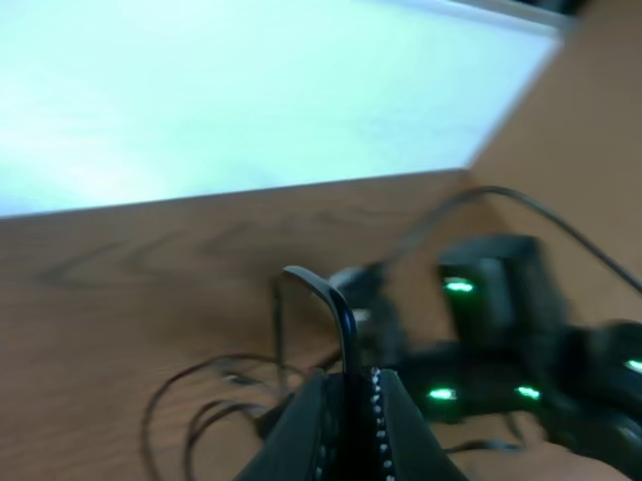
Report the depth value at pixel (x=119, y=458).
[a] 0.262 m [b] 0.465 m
[b]

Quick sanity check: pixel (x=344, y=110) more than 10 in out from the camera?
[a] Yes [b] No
[a]

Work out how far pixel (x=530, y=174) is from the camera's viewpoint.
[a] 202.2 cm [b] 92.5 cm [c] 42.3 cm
[b]

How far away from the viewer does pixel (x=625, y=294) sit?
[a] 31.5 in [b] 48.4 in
[a]

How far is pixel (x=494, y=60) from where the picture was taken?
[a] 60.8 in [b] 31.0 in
[b]

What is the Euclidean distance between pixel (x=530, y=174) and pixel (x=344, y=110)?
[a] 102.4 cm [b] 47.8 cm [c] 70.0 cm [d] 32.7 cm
[b]

